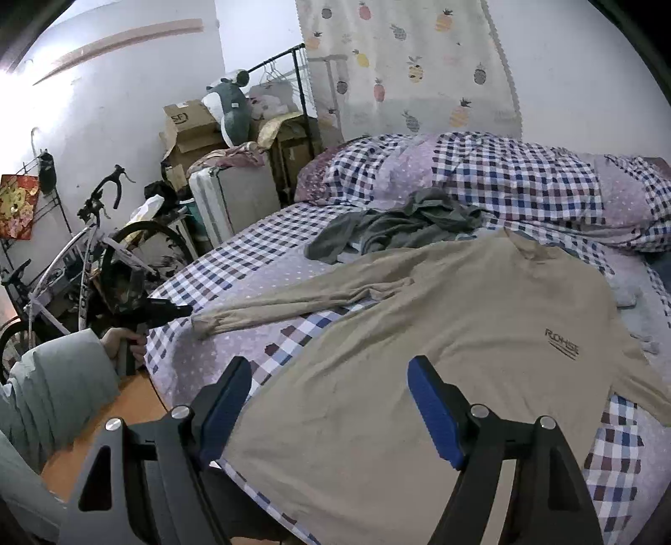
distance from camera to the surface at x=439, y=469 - 8.7in
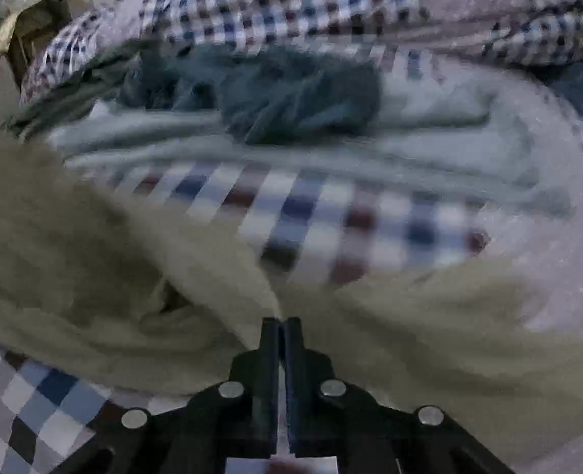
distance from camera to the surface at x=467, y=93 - 11.6in
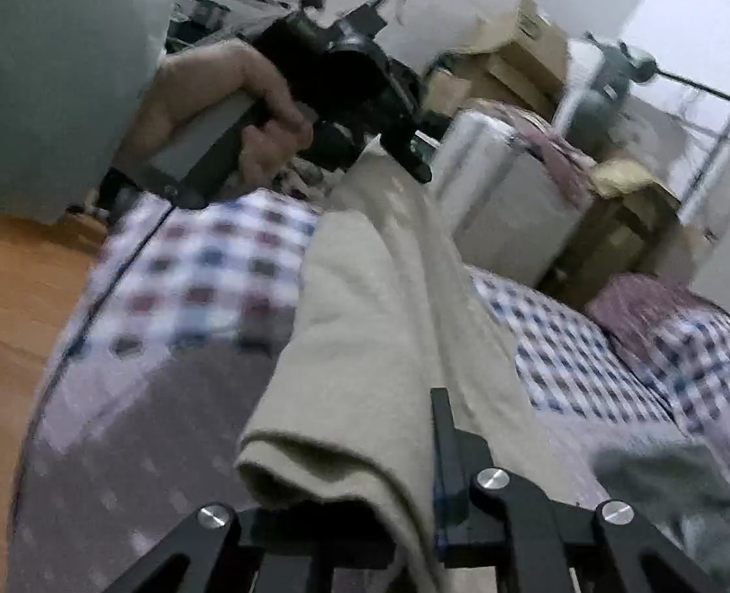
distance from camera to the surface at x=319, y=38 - 8.5in
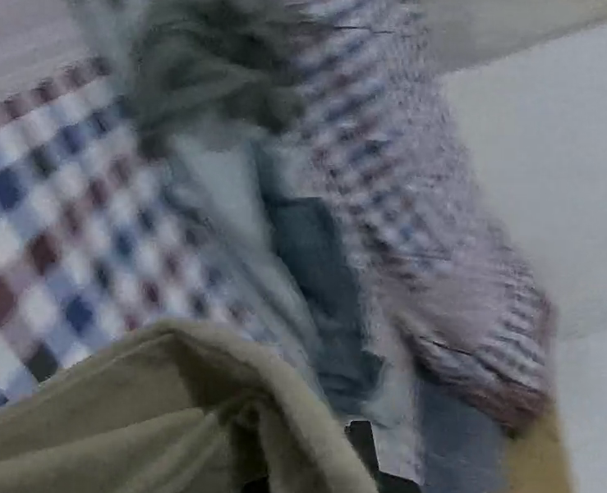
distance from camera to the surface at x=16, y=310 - 10.9in
